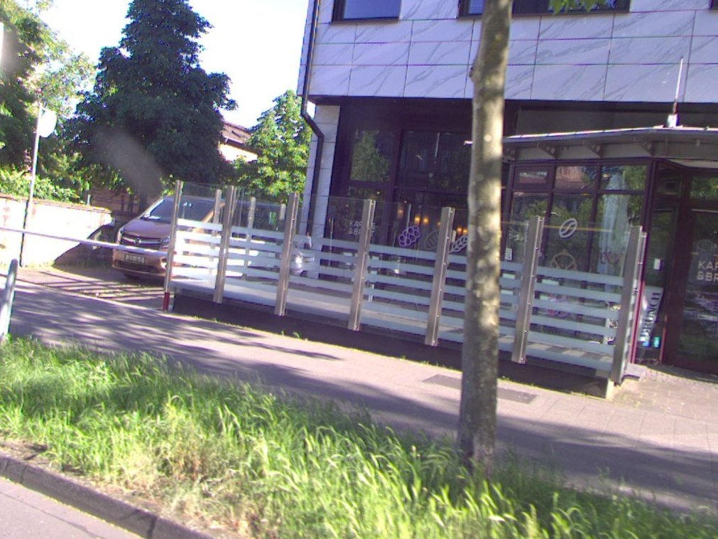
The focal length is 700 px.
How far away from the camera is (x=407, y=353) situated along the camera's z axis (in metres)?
9.92

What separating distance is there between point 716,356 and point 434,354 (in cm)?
666

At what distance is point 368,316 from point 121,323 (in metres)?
3.60

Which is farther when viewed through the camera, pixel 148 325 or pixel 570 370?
pixel 148 325

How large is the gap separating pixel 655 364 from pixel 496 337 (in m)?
8.05

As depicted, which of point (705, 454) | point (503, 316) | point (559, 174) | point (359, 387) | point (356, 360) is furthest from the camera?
point (559, 174)

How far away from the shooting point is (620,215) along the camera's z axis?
1155cm

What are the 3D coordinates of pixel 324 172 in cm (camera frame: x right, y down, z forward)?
(-77, -205, 1536)

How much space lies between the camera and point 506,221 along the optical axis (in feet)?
14.8

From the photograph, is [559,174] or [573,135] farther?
[559,174]

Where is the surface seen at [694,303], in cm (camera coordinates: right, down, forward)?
(616, 59, 1366)

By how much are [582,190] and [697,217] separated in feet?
5.69

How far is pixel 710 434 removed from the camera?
7793 mm

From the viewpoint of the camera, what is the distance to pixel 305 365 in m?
8.44

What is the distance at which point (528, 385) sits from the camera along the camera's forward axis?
30.3ft

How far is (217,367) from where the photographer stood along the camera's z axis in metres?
7.63

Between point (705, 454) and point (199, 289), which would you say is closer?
point (705, 454)

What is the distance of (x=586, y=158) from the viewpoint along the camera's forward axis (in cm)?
1200

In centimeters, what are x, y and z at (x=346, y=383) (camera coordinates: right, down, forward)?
(-16, 120, 773)

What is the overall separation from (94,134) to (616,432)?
78.4 ft

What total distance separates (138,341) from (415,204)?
12.1 meters

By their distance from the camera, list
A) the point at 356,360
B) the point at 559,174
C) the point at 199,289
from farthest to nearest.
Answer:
1. the point at 559,174
2. the point at 199,289
3. the point at 356,360

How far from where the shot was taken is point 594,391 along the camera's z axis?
353 inches
